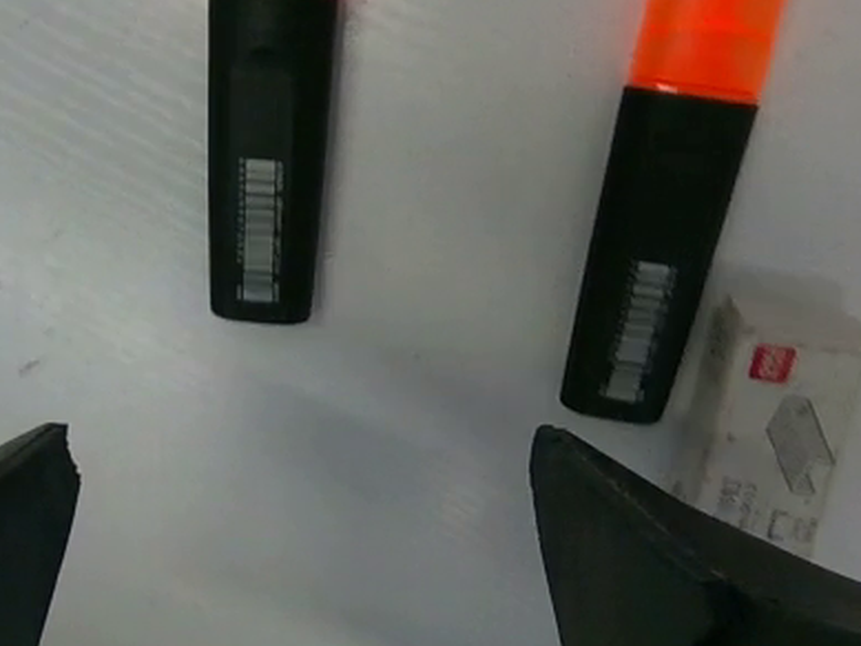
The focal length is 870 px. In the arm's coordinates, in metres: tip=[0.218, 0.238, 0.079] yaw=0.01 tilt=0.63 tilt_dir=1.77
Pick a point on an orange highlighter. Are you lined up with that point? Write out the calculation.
Orange highlighter: at (673, 189)
Where the gripper would land if lowered straight down: (348, 349)
Offset right in the picture ≈ 0.069 m
Offset up in the picture ≈ 0.040 m
Picture right, in the arm's axes = (cos(yaw), sin(yaw)) = (cos(0.01), sin(0.01)) = (1.000, 0.010)
Picture up, in the arm's axes = (-sin(yaw), cos(yaw)) = (-0.010, 1.000)
Move = offset right * picture right + offset up * picture up = 0.069 * (1.000, 0.010) + 0.040 * (-0.010, 1.000) = (0.069, 0.041) m
New position = tip + move = (0.218, 0.238) + (0.069, 0.041) = (0.287, 0.279) m
Distance to move = sqrt(0.069^2 + 0.041^2) = 0.080 m
Lined up (within 0.02 m)? 0.080 >= 0.02, so no
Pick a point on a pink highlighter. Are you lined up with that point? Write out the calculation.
Pink highlighter: at (271, 100)
Where the gripper would land if lowered straight down: (348, 349)
Offset right in the picture ≈ -0.015 m
Offset up in the picture ≈ 0.058 m
Picture right, in the arm's axes = (cos(yaw), sin(yaw)) = (cos(0.01), sin(0.01)) = (1.000, 0.010)
Picture up, in the arm's axes = (-sin(yaw), cos(yaw)) = (-0.010, 1.000)
Move = offset right * picture right + offset up * picture up = -0.015 * (1.000, 0.010) + 0.058 * (-0.010, 1.000) = (-0.016, 0.058) m
New position = tip + move = (0.218, 0.238) + (-0.016, 0.058) = (0.202, 0.296) m
Distance to move = sqrt((-0.016)^2 + 0.058^2) = 0.060 m
Lined up (within 0.02 m)? 0.060 >= 0.02, so no
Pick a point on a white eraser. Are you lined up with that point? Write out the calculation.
White eraser: at (775, 414)
Where the gripper would land if lowered straight down: (348, 349)
Offset right in the picture ≈ 0.095 m
Offset up in the picture ≈ -0.008 m
Picture right, in the arm's axes = (cos(yaw), sin(yaw)) = (cos(0.01), sin(0.01)) = (1.000, 0.010)
Picture up, in the arm's axes = (-sin(yaw), cos(yaw)) = (-0.010, 1.000)
Move = offset right * picture right + offset up * picture up = 0.095 * (1.000, 0.010) + (-0.008) * (-0.010, 1.000) = (0.095, -0.007) m
New position = tip + move = (0.218, 0.238) + (0.095, -0.007) = (0.313, 0.231) m
Distance to move = sqrt(0.095^2 + (-0.007)^2) = 0.095 m
Lined up (within 0.02 m)? 0.095 >= 0.02, so no
